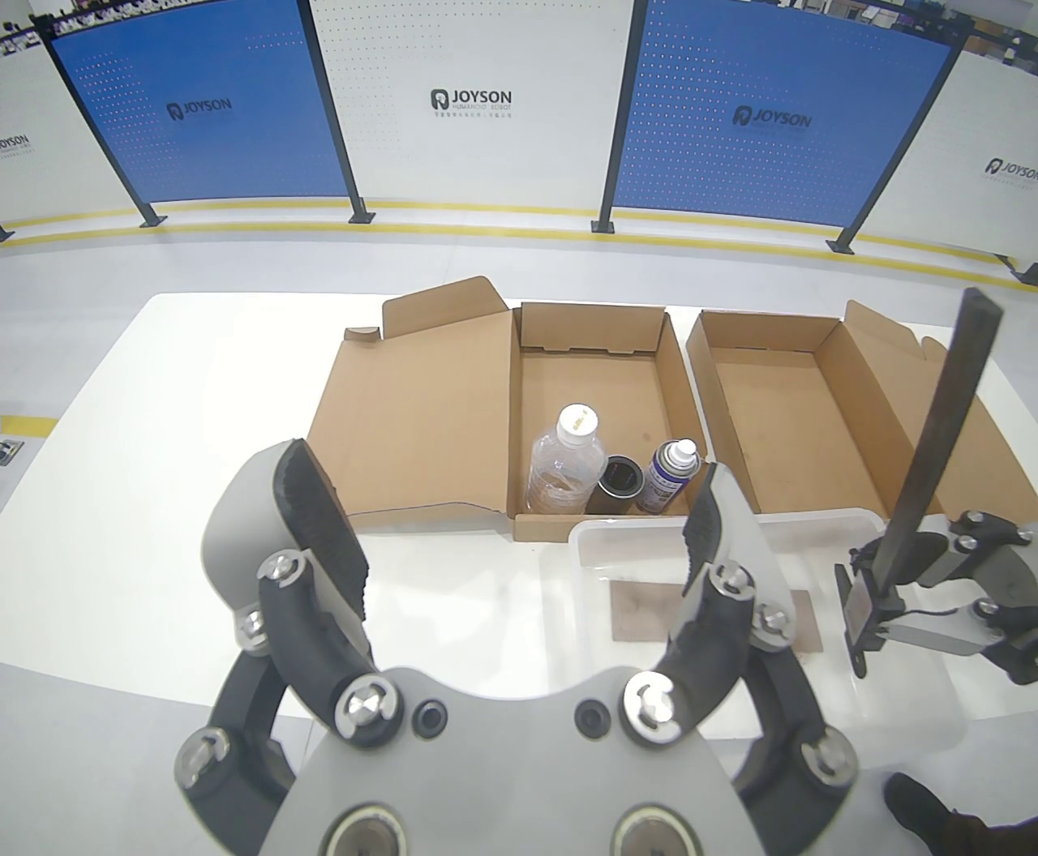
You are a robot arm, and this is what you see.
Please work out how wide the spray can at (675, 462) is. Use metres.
0.040 m
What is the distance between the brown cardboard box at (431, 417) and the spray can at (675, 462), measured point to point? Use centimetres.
28.0 cm
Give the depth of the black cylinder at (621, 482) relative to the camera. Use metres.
0.406 m
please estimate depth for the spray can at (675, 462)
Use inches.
14.5 in
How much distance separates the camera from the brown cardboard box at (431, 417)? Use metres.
0.475 m
